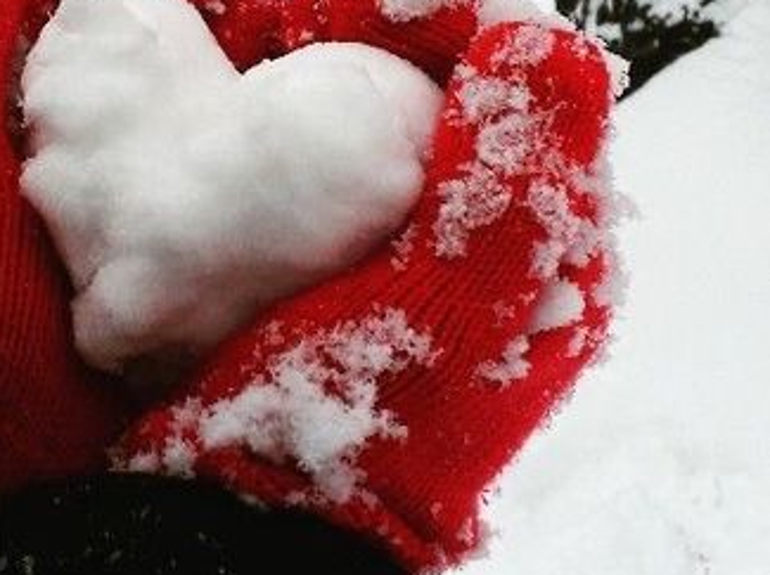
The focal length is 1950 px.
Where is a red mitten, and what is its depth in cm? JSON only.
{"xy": [422, 301], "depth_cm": 47.9}
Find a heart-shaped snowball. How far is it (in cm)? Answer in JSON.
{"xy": [207, 166], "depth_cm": 49.8}
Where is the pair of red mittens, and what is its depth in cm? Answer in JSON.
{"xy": [304, 367], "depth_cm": 47.4}
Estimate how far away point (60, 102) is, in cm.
51.3
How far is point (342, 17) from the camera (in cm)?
53.8
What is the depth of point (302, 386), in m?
0.47
